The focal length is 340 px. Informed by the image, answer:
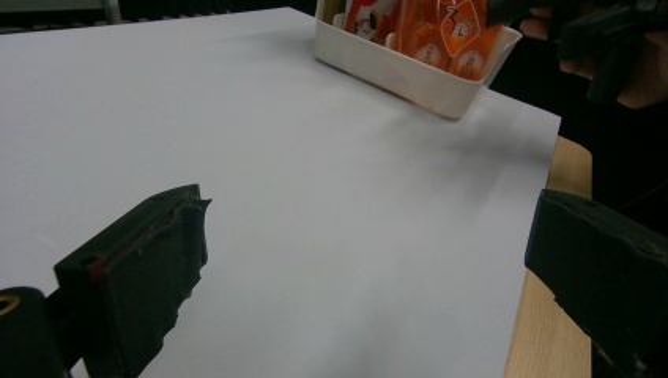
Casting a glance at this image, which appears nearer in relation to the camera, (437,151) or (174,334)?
(174,334)

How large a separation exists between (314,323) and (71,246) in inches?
5.10

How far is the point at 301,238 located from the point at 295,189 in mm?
46

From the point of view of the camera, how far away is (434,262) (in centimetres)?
22.0

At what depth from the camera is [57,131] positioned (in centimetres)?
23.8

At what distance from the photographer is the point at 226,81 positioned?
1.159 ft

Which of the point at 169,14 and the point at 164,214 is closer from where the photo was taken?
the point at 164,214

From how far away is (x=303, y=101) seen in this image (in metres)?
0.356

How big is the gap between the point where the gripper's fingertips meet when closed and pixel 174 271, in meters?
0.061

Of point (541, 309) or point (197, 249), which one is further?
point (541, 309)

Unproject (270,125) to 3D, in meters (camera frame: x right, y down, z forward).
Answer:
(-0.057, -0.057, 0.305)

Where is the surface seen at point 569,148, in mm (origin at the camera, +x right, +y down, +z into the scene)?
(317, -55, 457)

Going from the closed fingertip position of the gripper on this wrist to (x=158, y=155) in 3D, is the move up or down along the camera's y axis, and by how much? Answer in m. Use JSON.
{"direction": "up", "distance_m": 0.032}

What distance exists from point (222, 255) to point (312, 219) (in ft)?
0.204

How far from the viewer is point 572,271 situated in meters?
0.073

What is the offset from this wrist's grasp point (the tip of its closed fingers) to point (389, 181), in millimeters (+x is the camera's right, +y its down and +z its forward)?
(35, -14, 164)

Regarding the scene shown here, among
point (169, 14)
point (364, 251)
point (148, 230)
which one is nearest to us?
point (148, 230)

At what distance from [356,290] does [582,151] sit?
0.438 metres

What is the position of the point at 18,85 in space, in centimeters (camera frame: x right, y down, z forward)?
(-25.1, -8.2, 27.0)

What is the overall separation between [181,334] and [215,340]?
15 mm

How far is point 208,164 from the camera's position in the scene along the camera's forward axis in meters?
0.245

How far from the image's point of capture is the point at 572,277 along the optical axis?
0.073 m

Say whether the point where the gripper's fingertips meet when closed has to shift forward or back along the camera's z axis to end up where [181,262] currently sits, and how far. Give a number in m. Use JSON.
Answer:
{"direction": "back", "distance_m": 0.038}

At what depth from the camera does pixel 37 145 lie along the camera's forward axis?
223mm

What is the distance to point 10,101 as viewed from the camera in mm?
252

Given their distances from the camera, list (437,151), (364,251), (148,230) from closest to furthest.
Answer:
(148,230) < (364,251) < (437,151)

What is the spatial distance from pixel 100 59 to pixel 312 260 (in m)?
0.305
